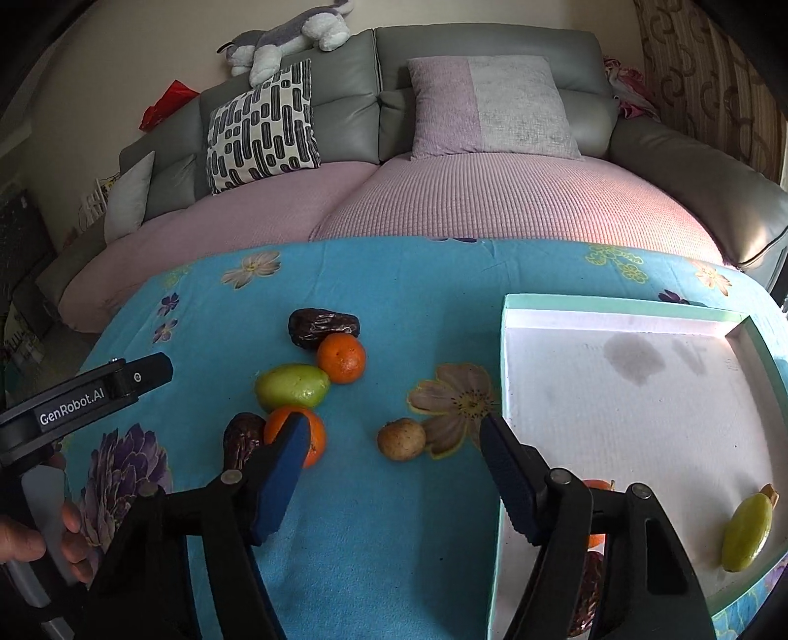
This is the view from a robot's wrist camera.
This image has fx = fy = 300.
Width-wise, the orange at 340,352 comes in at 34 millimetres.
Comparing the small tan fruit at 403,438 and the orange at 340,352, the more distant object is the orange.
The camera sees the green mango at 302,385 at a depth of 187 millimetres.
